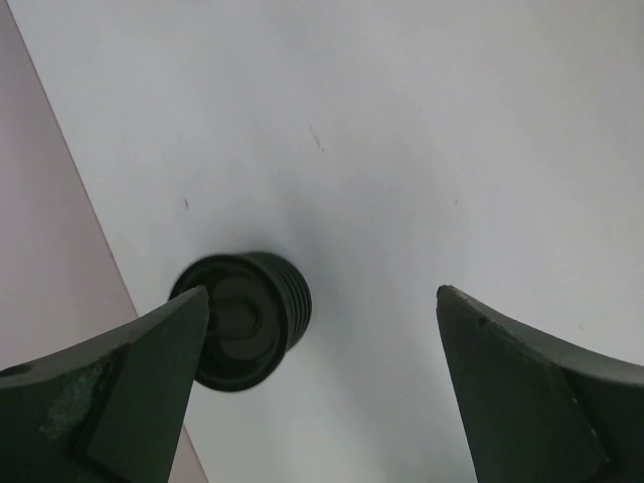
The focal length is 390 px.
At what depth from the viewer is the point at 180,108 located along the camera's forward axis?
355 millimetres

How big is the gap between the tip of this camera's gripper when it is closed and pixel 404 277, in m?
0.169

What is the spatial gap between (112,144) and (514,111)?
0.357 m

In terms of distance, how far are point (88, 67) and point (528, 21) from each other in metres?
0.392

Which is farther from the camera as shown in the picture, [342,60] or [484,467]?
[342,60]

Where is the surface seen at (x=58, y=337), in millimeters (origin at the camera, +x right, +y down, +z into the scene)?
(-238, 83, 348)

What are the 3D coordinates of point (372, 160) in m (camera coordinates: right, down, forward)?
(0.037, -0.066, 0.307)

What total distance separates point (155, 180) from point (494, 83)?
0.299 m

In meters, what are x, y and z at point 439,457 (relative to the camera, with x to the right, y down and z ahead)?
(0.090, 0.168, 0.308)

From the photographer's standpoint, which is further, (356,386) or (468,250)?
(356,386)

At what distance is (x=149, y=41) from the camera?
1.180 feet

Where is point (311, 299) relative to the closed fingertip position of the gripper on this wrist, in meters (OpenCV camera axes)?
(-0.010, 0.028, 0.180)

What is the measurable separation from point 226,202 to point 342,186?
0.106 metres

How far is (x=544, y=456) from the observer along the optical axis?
7.5cm

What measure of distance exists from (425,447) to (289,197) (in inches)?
9.03

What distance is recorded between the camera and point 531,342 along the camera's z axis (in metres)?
0.087

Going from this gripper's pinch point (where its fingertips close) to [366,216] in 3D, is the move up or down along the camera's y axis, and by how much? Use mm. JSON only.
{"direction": "up", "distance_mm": 40}

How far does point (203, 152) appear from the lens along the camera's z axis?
1.148ft

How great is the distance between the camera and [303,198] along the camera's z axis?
326 millimetres

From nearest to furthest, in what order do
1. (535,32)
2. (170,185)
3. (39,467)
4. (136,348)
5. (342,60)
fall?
(39,467) → (136,348) → (535,32) → (342,60) → (170,185)

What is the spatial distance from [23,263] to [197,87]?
22.1 centimetres

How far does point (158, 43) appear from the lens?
0.357 meters

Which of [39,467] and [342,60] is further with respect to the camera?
[342,60]

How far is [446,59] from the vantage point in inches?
11.29

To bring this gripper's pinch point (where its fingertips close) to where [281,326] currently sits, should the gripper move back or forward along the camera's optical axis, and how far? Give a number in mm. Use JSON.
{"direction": "forward", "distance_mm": 120}

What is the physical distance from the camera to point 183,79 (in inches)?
13.84

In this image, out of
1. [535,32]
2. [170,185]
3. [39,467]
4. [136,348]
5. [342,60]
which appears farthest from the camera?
[170,185]
